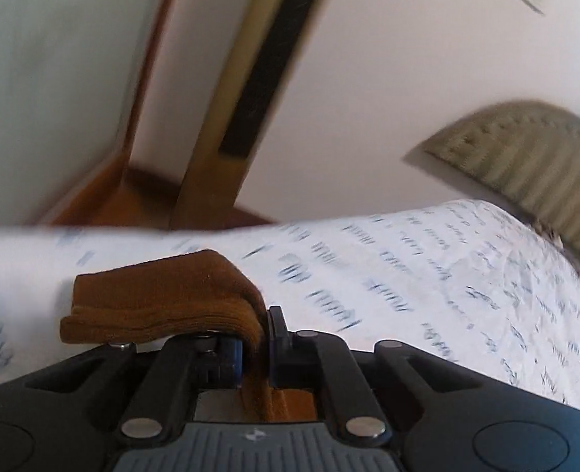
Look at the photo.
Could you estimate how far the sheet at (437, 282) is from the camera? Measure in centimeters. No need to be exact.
35
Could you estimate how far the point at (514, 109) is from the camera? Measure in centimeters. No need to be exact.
82
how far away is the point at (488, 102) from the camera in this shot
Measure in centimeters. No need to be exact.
85
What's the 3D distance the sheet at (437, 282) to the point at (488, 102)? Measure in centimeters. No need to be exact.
73
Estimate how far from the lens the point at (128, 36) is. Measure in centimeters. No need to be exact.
68
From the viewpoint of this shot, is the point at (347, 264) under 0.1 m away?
No
